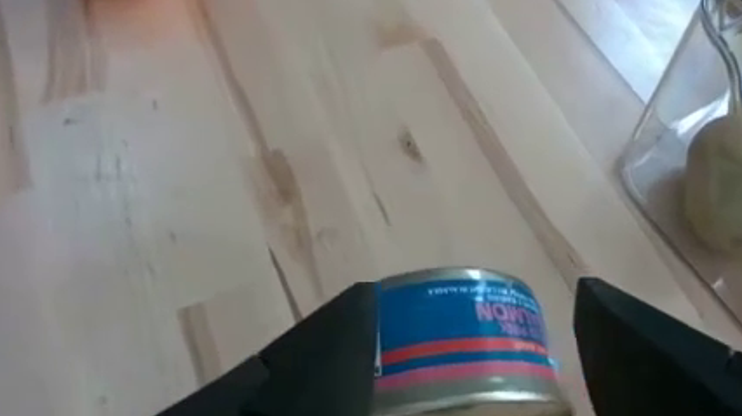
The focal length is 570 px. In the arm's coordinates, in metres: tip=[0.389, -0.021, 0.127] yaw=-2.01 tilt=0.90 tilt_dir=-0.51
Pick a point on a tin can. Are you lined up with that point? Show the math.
Tin can: pixel (464, 368)
Where the gripper would land if lowered vertically: (455, 383)
Offset right in the image ≈ 0.002 m
Offset up in the image ≈ 0.004 m
Image right, in the arm's axes = (cos(yaw), sin(yaw)) = (cos(-2.01), sin(-2.01)) = (-0.425, -0.905)
Image up, in the arm's axes = (-sin(yaw), cos(yaw)) = (0.905, -0.425)
Move = offset right × image right + offset up × image up = 0.002 × (-0.425, -0.905) + 0.004 × (0.905, -0.425) = (0.003, -0.004) m
Goal = tip + move = (0.389, -0.021) + (0.003, -0.004) = (0.392, -0.025) m
Distance to move = √(0.003² + (-0.004)²) = 0.005 m
Lined up (within 0.02 m)? 0.005 < 0.02, so yes
